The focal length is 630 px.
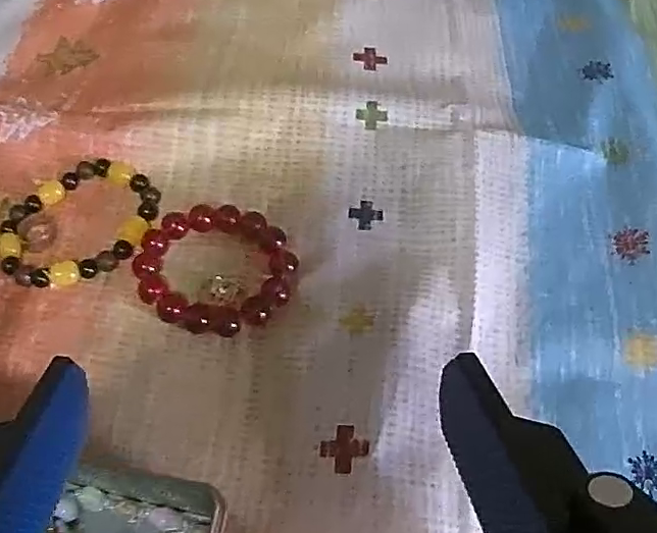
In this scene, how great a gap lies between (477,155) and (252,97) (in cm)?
12.1

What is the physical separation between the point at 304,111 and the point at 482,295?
130mm

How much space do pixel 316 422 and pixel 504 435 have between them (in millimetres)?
160

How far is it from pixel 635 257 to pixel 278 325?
0.601 feet

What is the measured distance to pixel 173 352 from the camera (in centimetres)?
26.7

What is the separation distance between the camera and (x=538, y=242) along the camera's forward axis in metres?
0.30

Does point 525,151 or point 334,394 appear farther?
point 525,151

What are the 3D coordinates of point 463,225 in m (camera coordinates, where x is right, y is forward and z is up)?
(0.065, 0.297, 0.019)

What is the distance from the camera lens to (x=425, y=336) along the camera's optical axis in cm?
27.1

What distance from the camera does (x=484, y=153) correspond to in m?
0.31

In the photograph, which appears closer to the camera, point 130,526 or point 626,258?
point 130,526

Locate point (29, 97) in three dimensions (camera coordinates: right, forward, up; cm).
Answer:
(-17.4, 32.8, 9.7)

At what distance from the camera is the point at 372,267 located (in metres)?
0.29

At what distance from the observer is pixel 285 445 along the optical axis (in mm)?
247

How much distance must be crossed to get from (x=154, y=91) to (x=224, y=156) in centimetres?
6.0

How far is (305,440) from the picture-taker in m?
0.25

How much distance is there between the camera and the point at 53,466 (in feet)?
0.32

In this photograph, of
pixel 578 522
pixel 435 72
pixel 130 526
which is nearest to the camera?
pixel 578 522

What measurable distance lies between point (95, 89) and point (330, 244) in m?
0.17

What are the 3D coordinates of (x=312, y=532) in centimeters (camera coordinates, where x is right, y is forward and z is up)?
(-0.5, 22.6, -10.2)

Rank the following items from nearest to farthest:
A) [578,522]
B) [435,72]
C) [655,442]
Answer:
[578,522] < [655,442] < [435,72]

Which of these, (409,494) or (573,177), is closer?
(409,494)

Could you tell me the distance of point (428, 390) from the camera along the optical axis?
259mm
